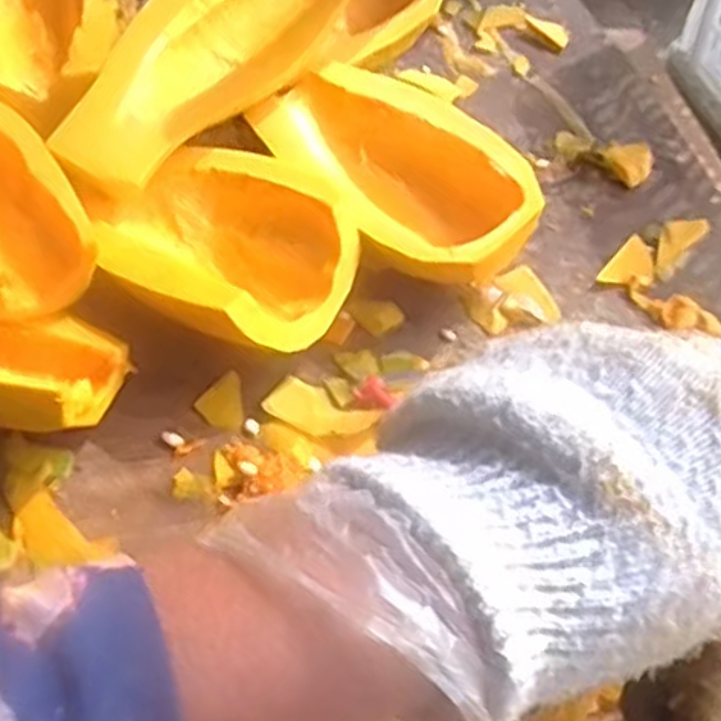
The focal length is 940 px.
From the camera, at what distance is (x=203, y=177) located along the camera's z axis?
590mm

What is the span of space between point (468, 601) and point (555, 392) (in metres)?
0.056

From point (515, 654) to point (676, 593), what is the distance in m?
0.040

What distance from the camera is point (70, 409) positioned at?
0.468m

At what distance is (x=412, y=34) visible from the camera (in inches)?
27.56

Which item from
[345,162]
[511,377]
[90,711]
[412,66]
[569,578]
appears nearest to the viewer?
[90,711]

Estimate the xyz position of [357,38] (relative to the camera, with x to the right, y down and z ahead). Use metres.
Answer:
(-0.002, -0.247, 0.715)

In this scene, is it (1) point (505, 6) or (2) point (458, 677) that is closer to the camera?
(2) point (458, 677)

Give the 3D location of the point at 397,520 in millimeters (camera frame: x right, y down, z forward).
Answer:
(8, 34, 202)

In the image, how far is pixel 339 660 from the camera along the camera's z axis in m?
0.196

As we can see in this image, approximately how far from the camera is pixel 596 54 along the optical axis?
2.494 ft

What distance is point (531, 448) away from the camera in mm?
214

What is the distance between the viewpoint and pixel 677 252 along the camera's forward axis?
2.023 feet

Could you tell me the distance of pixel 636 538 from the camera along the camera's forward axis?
8.07 inches

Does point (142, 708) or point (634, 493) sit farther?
point (634, 493)

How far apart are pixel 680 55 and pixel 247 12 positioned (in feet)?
1.376

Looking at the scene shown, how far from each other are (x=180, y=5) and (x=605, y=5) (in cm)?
104.1

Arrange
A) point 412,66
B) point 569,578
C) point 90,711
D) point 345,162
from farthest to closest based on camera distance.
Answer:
point 412,66
point 345,162
point 569,578
point 90,711

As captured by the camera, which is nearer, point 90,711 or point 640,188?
point 90,711

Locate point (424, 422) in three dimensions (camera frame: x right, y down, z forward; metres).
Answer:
(0.016, 0.016, 0.238)

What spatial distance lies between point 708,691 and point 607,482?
0.166 meters

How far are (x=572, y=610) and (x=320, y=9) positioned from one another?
52.3 cm

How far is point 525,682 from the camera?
0.659 ft
